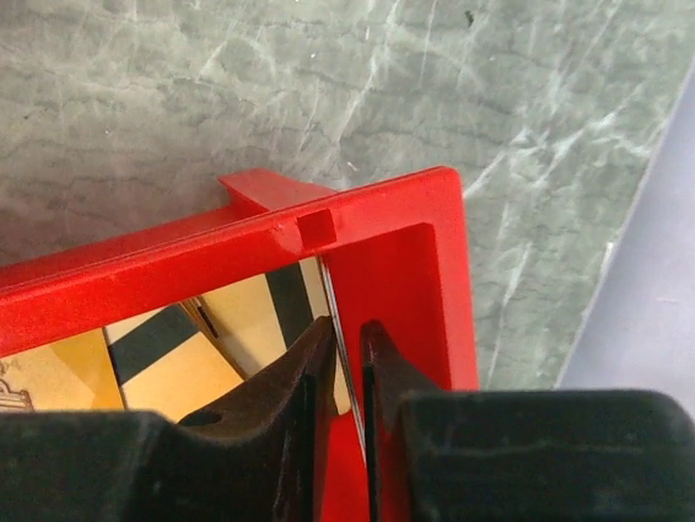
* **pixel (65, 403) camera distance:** 0.153 metres.
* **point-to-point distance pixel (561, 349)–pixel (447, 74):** 0.156 metres.
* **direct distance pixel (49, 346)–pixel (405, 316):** 0.106 metres.
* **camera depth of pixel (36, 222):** 0.144 metres.
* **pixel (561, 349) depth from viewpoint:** 0.252 metres.
